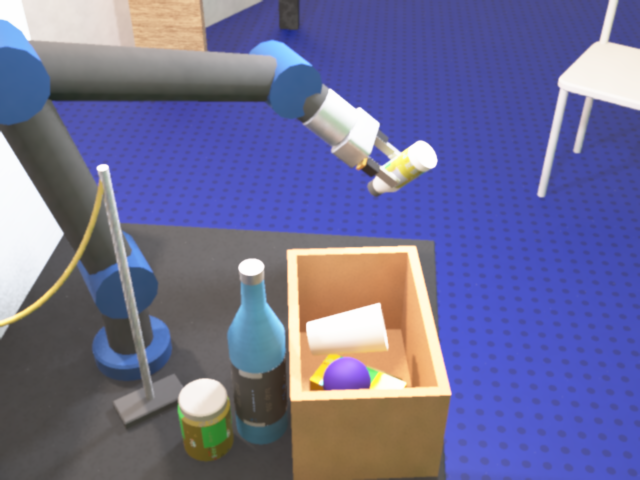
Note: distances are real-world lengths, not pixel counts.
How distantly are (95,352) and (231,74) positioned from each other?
0.482m

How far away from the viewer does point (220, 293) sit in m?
1.336

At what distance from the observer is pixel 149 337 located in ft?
3.870

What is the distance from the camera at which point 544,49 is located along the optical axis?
3808 millimetres

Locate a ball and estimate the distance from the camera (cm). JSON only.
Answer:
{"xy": [346, 375], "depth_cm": 99.7}

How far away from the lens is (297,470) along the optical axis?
3.326 feet

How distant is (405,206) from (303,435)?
1.811 m

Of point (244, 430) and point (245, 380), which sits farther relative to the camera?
point (244, 430)

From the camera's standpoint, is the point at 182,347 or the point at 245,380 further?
the point at 182,347

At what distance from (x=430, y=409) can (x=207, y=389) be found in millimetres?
305

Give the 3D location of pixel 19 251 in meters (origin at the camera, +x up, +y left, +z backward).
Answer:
(-0.020, 0.520, -1.295)

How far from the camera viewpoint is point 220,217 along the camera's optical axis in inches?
104.46

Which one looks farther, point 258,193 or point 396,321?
point 258,193

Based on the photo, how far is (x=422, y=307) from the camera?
105.9 cm

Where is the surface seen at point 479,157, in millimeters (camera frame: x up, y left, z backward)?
(328, -635, -2977)

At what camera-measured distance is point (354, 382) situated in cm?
99.5

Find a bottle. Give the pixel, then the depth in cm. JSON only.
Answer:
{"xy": [257, 362], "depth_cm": 97.5}

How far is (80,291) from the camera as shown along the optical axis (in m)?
1.340

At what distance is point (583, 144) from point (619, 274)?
0.828 metres
